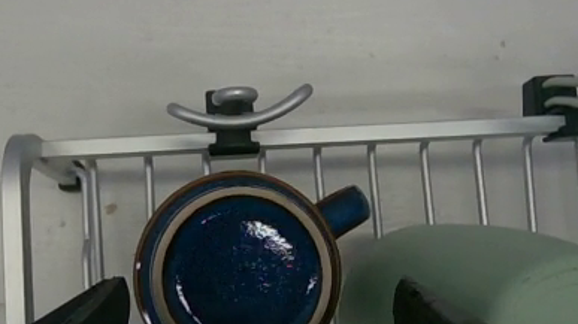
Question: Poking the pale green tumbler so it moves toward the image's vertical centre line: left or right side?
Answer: Right

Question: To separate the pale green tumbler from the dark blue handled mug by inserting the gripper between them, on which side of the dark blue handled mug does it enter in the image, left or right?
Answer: Right

